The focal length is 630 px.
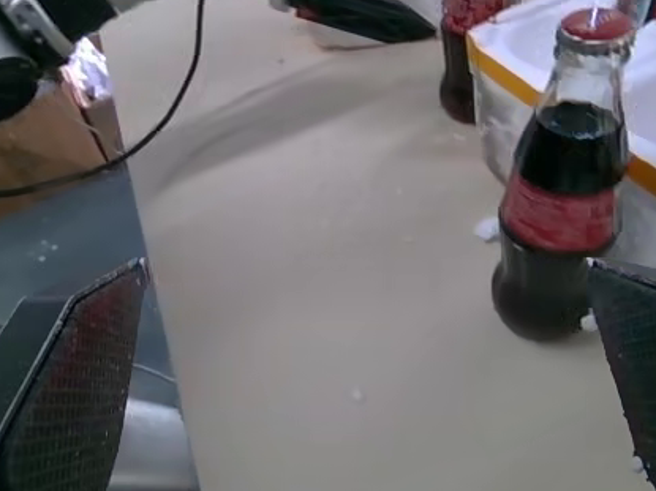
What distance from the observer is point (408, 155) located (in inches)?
18.71

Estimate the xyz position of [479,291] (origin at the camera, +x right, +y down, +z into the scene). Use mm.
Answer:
(91, 27, 385)

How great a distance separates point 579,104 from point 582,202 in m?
0.046

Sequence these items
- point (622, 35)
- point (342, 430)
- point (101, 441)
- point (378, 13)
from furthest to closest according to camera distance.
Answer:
point (378, 13), point (342, 430), point (622, 35), point (101, 441)

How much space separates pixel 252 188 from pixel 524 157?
23.5 cm

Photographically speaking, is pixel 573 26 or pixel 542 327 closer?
pixel 573 26

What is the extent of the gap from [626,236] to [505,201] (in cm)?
6.6

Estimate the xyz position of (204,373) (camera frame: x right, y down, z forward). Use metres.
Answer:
(-0.074, 0.077, 0.372)

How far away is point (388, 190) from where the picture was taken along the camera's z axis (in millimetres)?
454

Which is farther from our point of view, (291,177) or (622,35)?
(291,177)

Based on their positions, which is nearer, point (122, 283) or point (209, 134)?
point (122, 283)

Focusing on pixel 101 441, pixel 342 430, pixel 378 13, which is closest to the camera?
pixel 101 441

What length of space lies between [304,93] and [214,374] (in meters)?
0.280

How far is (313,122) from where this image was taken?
1.696 ft

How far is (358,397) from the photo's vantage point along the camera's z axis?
34.8cm

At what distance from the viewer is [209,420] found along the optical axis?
351 mm

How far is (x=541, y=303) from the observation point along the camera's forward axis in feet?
1.104

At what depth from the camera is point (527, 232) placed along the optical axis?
1.001 feet

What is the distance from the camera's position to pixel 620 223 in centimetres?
31.8

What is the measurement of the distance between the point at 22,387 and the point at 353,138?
0.451 m

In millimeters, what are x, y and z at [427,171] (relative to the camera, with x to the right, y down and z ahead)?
(73, -55, 462)

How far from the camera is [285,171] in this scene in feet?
1.580
